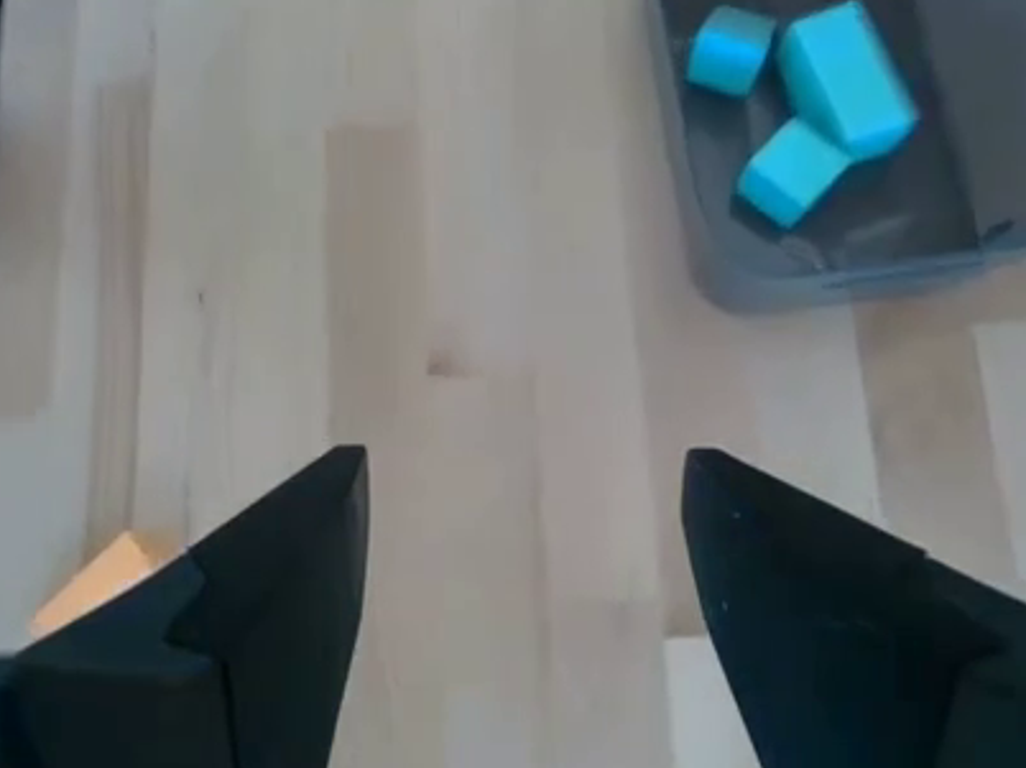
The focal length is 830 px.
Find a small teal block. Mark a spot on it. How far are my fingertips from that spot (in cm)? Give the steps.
Where the fingertips would meet: pixel (524, 480), depth ≈ 10.9 cm
Small teal block: pixel (797, 164), depth ≈ 34.8 cm
Forward = object depth - fingertip depth = 34.8 - 10.9 = 23.9 cm
Right of the fingertips ≈ 13.9 cm
Down from the fingertips ≈ -9.3 cm
Total distance = √(forward² + right² + down²) = √(23.9² + 13.9² + (-9.3)²) = 29.2 cm
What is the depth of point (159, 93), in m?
0.441
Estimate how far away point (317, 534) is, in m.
0.079
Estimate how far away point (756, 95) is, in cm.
39.0
